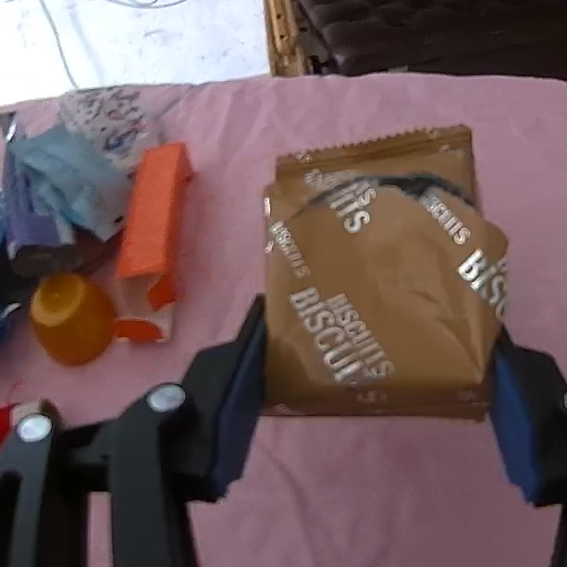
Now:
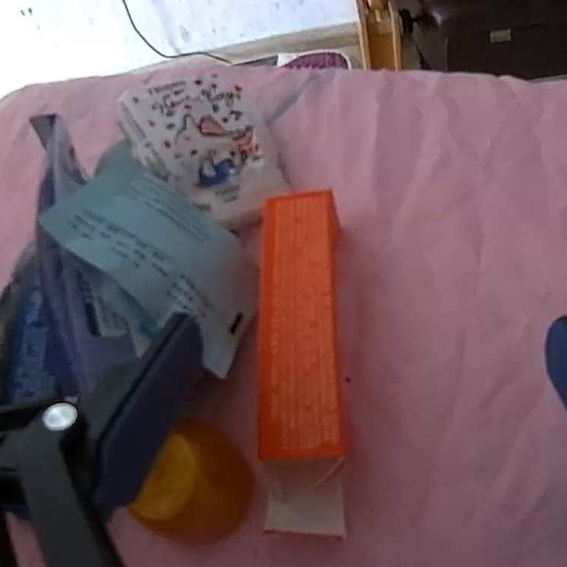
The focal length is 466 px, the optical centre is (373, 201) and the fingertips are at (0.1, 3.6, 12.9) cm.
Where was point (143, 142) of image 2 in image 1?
[72, 122]
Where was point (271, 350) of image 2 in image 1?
[133, 224]
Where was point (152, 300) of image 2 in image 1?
[69, 191]
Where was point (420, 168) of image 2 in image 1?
[252, 133]
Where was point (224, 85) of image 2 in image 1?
[128, 91]
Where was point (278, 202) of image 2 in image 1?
[151, 151]
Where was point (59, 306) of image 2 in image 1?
[13, 201]
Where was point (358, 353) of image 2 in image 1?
[194, 240]
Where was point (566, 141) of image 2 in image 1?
[359, 109]
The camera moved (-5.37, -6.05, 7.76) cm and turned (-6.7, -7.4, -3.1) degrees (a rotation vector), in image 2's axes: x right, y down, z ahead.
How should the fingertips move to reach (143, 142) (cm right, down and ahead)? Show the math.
Match in image 1: (72, 122)
Lens distortion: too large to triangulate
Estimated depth ≈ 16.8 cm
Right of the camera ≈ -9.1 cm
Down from the camera ≈ -2.3 cm
From the fingertips = (right, down, depth) - fingertips = (-9.1, -2.3, 16.8) - (0.1, 3.6, 12.9) = (-9.2, -5.9, 3.9) cm
Between the fingers? no
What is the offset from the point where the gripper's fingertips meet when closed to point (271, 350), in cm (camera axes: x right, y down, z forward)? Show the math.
Match in image 1: (133, 224)
Lens distortion: noticeable, but triangulation still works here
With the camera's turn undone = (133, 224) rotated by (6.7, 7.4, 3.1) degrees = (205, 159)
Parallax in y = 159 - 350 = -191 px
Pixels from centre = 159 - 201 = -42 px
Depth = (focal length × move down - pixels from centre × move ahead) / parallax = (466 × (-6.05) - (-42) × 7.76) / (-191) = (-2819.3 - (-325.92)) / (-191) = -2493.38 / (-191) = 13.1 cm
Right of the camera ≈ -3.0 cm
Down from the camera ≈ 4.4 cm
From the fingertips = (right, down, depth) - fingertips = (-3.0, 4.4, 13.1) - (0.1, 3.6, 12.9) = (-3.1, 0.8, 0.2) cm
Between the fingers? maybe
